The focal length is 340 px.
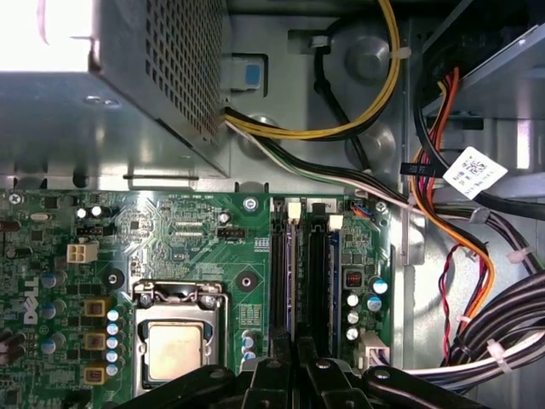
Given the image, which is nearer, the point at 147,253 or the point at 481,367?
the point at 481,367

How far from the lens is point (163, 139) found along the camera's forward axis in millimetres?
93

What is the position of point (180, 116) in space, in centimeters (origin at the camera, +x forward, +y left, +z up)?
(9.5, 2.5, 2.6)

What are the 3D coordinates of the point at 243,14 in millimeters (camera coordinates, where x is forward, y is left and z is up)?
(201, 16, 116)

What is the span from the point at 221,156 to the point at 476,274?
16.8 cm

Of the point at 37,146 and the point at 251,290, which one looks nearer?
the point at 37,146

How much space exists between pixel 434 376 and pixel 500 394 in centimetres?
11.2

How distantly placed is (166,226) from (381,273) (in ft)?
0.402

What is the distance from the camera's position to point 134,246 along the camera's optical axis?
0.188 meters

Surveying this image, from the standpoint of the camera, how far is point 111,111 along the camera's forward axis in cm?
6.7

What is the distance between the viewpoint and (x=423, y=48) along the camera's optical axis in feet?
0.633

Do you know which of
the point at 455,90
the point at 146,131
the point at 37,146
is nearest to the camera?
the point at 146,131

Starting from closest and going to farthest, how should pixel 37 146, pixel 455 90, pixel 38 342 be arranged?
pixel 37 146 → pixel 455 90 → pixel 38 342

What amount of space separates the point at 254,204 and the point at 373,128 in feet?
0.276

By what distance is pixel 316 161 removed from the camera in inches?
7.68

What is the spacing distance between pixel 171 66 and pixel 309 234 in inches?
4.58

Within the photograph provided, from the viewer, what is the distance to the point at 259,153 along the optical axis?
0.199 meters

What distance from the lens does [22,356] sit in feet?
0.612

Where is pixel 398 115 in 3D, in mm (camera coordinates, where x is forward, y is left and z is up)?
(199, -76, 55)

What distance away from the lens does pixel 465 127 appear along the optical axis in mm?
194

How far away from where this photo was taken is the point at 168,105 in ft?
0.272

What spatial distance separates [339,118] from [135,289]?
0.150 meters

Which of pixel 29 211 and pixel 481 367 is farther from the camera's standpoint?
pixel 29 211
